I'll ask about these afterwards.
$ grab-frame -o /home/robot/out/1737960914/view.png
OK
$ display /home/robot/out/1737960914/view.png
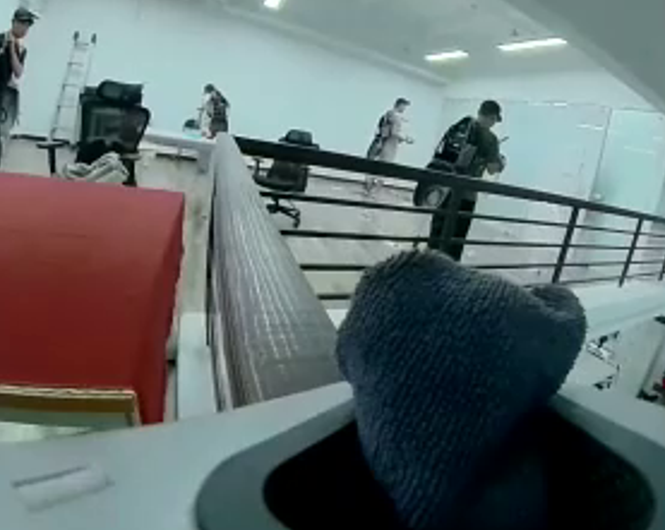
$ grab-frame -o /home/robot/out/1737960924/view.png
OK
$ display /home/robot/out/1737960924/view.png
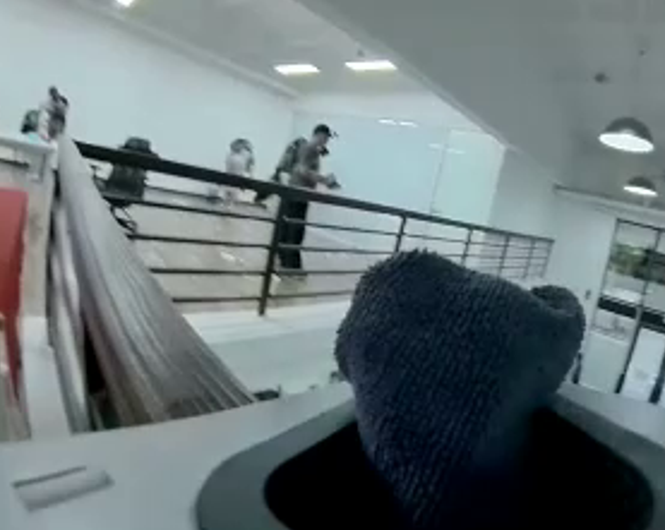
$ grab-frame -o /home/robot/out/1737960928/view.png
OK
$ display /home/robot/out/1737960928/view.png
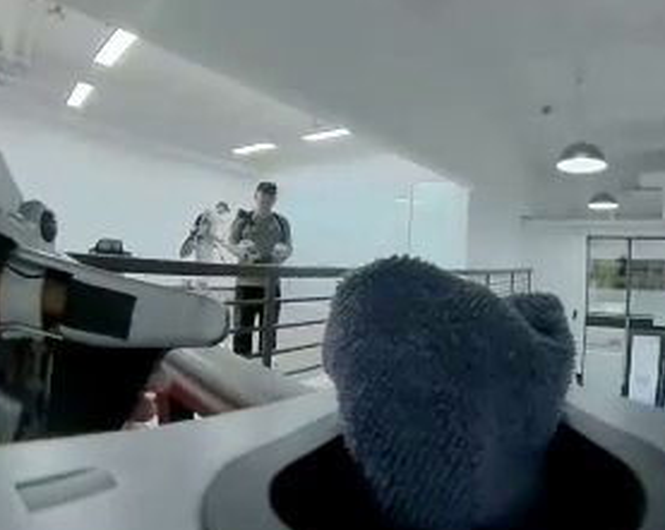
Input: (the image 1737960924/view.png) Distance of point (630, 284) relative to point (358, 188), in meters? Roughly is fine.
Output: roughly 5.0 m
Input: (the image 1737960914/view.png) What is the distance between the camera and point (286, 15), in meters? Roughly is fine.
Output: roughly 5.6 m
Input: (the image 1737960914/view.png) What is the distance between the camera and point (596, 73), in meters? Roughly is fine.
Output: roughly 3.4 m
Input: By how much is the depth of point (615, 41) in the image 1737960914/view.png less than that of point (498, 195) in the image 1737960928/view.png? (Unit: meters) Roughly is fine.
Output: 2.9 m
